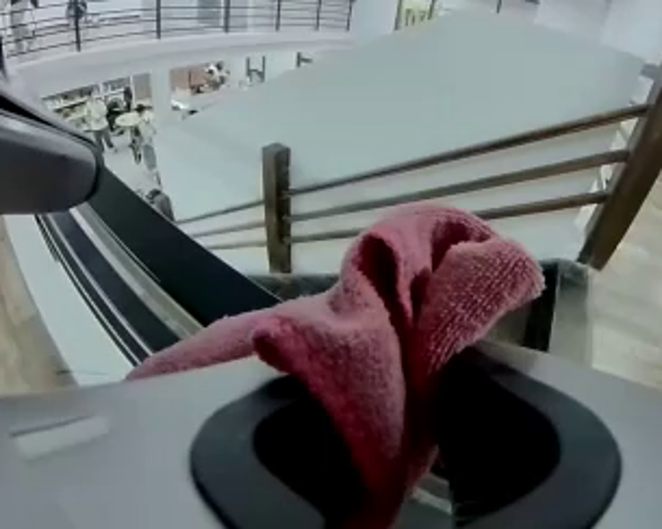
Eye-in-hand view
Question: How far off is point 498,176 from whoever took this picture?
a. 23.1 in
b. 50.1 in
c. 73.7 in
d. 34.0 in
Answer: b.

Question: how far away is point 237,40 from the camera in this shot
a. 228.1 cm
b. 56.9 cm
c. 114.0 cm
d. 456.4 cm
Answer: d.

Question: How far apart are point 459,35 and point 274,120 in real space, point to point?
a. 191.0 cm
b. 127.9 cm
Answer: b.

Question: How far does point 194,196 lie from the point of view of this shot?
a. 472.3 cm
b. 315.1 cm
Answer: b.

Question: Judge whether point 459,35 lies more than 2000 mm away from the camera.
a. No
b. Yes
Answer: a.

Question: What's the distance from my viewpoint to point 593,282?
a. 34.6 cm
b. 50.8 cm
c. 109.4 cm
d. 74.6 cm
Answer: c.

